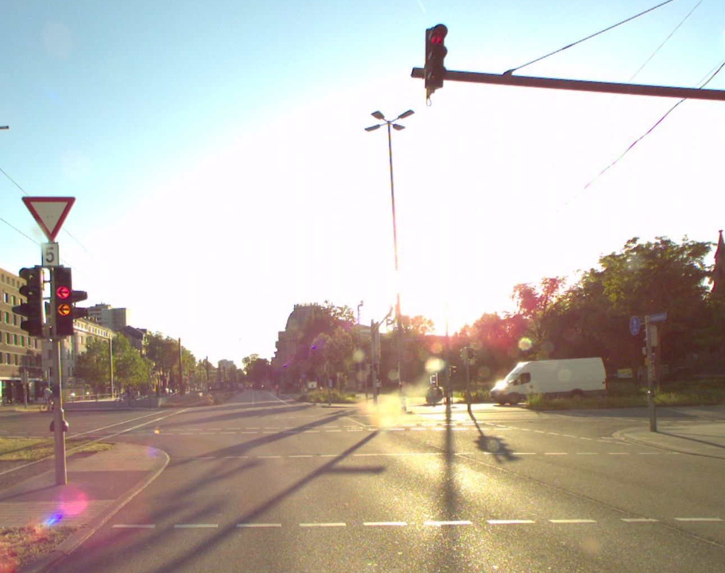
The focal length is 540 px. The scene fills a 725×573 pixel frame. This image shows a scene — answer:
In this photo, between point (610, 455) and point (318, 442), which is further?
point (318, 442)

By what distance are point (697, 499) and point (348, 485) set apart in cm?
446

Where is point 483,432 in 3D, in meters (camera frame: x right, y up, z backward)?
(3.54, -4.47, -17.19)

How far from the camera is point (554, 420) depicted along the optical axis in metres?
21.7

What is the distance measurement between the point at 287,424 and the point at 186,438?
5.97m

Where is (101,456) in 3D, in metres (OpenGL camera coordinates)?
(-5.88, -3.70, -10.92)

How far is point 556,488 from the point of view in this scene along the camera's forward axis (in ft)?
26.7

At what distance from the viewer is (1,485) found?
755 centimetres

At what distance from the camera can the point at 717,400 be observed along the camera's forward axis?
97.2 feet

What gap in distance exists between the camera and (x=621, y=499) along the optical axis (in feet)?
24.2

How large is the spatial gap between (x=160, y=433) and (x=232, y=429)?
2.61 m

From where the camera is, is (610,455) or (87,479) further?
(610,455)

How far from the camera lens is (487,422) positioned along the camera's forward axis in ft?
68.9

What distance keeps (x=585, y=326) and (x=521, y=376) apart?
1202 inches

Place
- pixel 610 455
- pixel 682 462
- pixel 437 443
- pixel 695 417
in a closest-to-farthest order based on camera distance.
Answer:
pixel 682 462 < pixel 610 455 < pixel 437 443 < pixel 695 417

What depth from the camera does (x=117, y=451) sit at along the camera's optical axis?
1208 centimetres

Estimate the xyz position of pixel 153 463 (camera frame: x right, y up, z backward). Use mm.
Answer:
(-4209, -3460, -9946)

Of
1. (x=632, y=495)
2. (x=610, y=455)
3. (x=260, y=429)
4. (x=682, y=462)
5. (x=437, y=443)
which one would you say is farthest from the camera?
(x=260, y=429)

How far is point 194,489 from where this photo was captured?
24.4ft

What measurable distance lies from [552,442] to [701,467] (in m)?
4.25

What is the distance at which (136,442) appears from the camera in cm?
1440

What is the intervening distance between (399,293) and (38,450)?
1907 centimetres

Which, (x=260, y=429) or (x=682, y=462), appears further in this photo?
(x=260, y=429)
